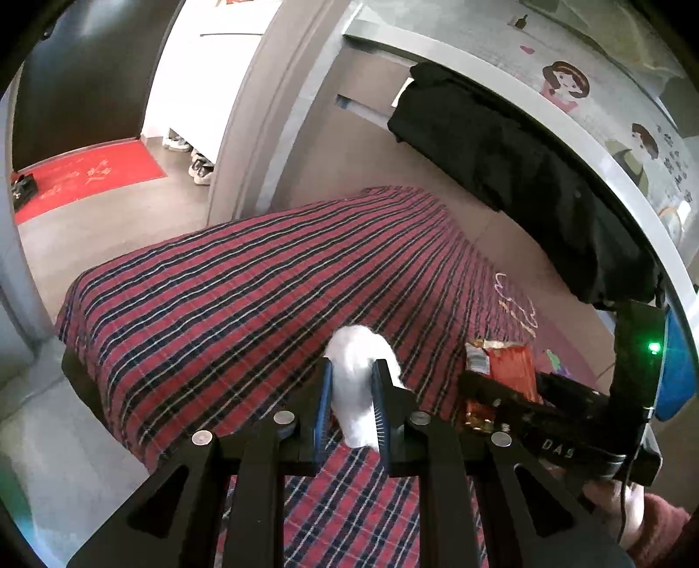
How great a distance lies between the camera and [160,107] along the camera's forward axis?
1076mm

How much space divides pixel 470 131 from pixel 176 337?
500 mm

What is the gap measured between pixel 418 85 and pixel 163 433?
0.572m

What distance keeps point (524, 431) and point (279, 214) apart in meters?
0.261

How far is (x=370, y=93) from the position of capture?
0.460m

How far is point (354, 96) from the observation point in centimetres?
47.9

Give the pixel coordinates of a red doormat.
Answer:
(88,174)

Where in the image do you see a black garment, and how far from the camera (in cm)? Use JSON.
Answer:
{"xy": [516, 174], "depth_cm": 37.2}

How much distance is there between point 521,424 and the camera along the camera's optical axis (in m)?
0.117

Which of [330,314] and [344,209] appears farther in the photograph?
[344,209]

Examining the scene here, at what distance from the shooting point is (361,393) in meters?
0.110

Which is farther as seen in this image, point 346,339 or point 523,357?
point 523,357

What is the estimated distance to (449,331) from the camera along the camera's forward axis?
237 mm

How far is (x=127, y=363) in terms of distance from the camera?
9.4 centimetres

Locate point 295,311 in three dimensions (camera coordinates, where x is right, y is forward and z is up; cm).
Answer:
(-3.6, 17.4, -1.1)

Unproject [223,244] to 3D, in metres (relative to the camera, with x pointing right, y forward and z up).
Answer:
(-0.094, 0.183, 0.038)

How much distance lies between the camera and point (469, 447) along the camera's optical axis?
0.063 meters

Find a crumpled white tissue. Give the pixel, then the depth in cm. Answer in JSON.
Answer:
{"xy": [359, 384], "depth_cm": 11.0}

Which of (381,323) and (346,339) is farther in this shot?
(381,323)

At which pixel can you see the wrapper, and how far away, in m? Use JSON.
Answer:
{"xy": [507, 371], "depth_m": 0.191}

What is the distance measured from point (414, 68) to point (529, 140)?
0.252 m

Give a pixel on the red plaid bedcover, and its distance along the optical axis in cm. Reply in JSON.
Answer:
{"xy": [245, 297], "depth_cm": 16.2}
